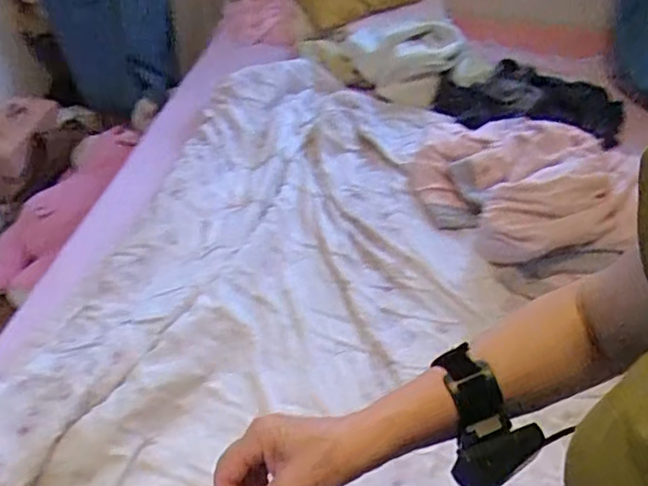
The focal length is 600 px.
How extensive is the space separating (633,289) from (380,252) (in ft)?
2.68

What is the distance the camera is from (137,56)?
2051 mm

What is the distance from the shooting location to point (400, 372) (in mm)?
1072

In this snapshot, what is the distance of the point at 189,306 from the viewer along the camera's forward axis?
106.3 centimetres

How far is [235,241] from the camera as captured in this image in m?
1.21

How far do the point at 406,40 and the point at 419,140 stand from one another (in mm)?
408

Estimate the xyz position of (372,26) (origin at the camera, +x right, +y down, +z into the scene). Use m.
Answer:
(0.168, -0.758, 2.108)

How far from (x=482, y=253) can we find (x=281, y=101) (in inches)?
27.29

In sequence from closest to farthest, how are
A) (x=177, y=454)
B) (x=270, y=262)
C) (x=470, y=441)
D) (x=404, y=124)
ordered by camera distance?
(x=470, y=441) < (x=177, y=454) < (x=270, y=262) < (x=404, y=124)

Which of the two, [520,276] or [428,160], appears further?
[428,160]

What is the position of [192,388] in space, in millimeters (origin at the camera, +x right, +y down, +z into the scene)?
(-213, 236, 977)

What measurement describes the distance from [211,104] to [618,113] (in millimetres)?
1134

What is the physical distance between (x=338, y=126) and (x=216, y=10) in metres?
0.82

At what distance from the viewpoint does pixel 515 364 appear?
457 mm

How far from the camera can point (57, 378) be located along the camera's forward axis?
0.94m

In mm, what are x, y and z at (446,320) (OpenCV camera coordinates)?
(234, 148, 1153)

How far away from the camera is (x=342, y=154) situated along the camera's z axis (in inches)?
59.88

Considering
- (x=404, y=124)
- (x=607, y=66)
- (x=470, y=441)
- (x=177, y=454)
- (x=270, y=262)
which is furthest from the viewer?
(x=607, y=66)

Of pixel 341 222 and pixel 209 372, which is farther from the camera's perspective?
pixel 341 222

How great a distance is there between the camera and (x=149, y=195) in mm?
1337

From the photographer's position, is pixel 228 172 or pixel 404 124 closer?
pixel 228 172

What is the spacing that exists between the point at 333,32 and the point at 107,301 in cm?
127.3

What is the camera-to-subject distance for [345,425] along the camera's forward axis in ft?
1.43
